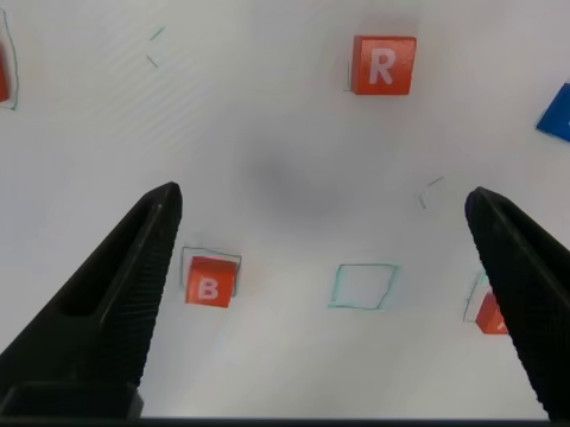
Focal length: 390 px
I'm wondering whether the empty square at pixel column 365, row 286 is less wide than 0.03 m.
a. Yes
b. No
b
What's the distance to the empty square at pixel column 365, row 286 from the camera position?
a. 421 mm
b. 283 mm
b
